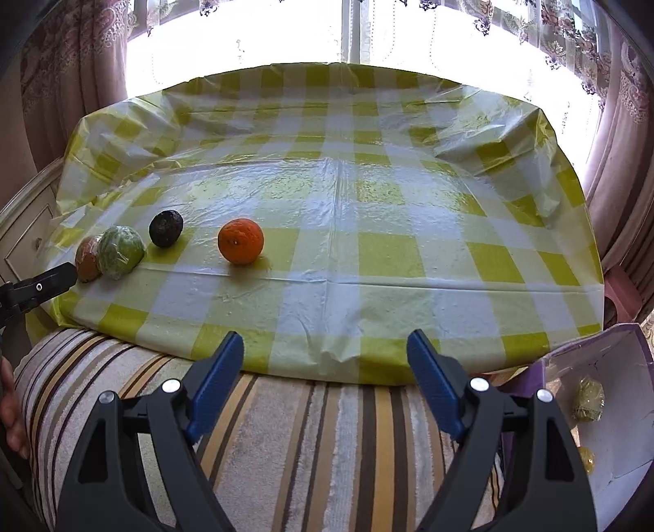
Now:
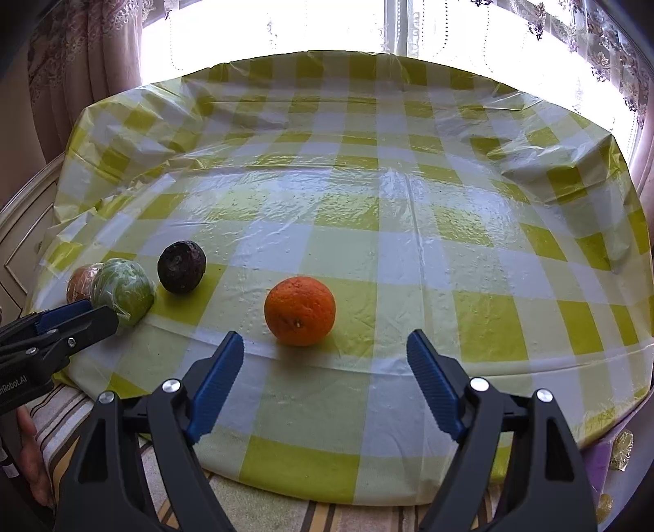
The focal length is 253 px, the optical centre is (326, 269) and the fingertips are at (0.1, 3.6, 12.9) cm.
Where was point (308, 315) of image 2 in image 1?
[242, 236]
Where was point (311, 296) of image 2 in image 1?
[244, 225]
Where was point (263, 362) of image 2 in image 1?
[216, 278]
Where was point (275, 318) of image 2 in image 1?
[223, 242]
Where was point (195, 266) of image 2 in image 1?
[175, 224]
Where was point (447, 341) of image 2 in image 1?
[348, 262]
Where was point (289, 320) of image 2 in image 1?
[230, 240]
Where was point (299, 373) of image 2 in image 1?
[238, 282]
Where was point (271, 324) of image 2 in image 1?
[221, 248]
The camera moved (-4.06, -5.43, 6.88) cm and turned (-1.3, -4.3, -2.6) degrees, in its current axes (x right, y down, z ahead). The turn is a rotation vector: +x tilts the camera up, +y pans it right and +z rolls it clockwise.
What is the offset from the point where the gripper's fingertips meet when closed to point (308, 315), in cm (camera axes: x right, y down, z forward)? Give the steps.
Match in image 1: (242, 236)
Lens distortion: small
Without the rotation = (242, 236) rotated by (1.3, 4.3, 2.6) degrees = (264, 228)
Parallax in y = 228 − 315 = -87 px
Pixels from centre = 228 − 269 = -41 px
Depth = (focal length × move down − pixels from centre × move ahead) ÷ parallax = (253 × (-5.43) − (-41) × 6.88) ÷ (-87) = (-1373.79 − (-282.08)) ÷ (-87) = -1091.71 ÷ (-87) = 12.5 cm
Right of the camera = (x − centre x) × depth ÷ focal length = (308 − 326) × 12.5 ÷ 253 = -0.9 cm
Down from the camera = (y − centre y) × depth ÷ focal length = (315 − 269) × 12.5 ÷ 253 = 2.3 cm
From the fingertips = (right, down, depth) − fingertips = (-0.9, 2.3, 12.5) − (0.1, 3.6, 12.9) = (-1.0, -1.3, -0.4) cm
If I closed now, would that point be between the fingertips? maybe
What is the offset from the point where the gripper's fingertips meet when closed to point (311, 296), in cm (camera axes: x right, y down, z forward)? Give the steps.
Match in image 1: (244, 225)
Lens distortion: small
Without the rotation = (244, 225) rotated by (1.3, 4.3, 2.6) degrees = (266, 217)
Parallax in y = 217 − 296 = -79 px
Pixels from centre = 217 − 269 = -52 px
Depth = (focal length × move down − pixels from centre × move ahead) ÷ parallax = (253 × (-5.43) − (-52) × 6.88) ÷ (-79) = (-1373.79 − (-357.76)) ÷ (-79) = -1016.03 ÷ (-79) = 12.9 cm
Right of the camera = (x − centre x) × depth ÷ focal length = (311 − 326) × 12.9 ÷ 253 = -0.8 cm
Down from the camera = (y − centre y) × depth ÷ focal length = (296 − 269) × 12.9 ÷ 253 = 1.4 cm
From the fingertips = (right, down, depth) − fingertips = (-0.8, 1.4, 12.9) − (0.1, 3.6, 12.9) = (-0.9, -2.2, 0.0) cm
If I closed now, would that point be between the fingertips? no
